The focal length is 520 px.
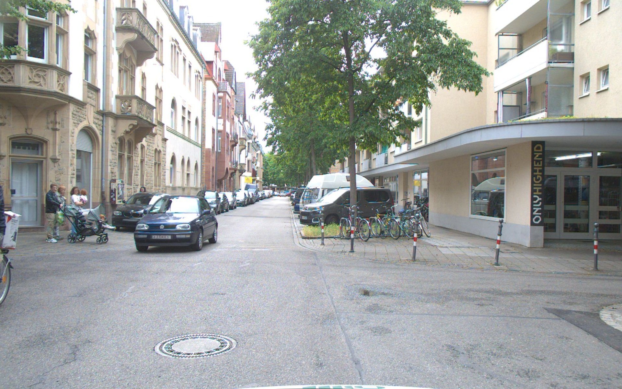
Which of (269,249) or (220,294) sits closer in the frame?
(220,294)

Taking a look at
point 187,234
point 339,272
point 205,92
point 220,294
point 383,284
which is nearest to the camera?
point 220,294

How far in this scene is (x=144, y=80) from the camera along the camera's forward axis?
28717 millimetres

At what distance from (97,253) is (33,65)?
26.1 ft

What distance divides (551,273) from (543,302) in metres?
3.90

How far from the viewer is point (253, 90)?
19.8m

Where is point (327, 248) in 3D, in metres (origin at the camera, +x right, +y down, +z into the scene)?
(0.30, 1.48, 14.10)

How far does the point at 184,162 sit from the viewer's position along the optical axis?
40.0m

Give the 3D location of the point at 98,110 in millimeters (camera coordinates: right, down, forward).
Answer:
(-8876, -3161, 21321)

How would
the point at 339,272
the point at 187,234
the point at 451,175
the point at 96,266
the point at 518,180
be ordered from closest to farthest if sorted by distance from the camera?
the point at 339,272, the point at 96,266, the point at 187,234, the point at 518,180, the point at 451,175

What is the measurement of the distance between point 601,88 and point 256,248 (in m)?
14.0

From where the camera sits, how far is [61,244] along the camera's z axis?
49.2ft

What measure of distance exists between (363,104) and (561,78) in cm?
802

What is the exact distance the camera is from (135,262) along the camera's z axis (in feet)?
36.6

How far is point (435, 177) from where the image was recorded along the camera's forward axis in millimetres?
25188

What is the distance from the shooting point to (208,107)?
53.1 meters

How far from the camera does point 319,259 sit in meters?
11.5

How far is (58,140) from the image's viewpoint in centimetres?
1834

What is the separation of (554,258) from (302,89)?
13600 mm

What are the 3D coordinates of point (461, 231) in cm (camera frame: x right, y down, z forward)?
(565, 148, 2027)

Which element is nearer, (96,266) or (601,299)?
(601,299)

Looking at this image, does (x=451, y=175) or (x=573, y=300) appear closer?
(x=573, y=300)

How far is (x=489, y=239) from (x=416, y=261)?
559cm
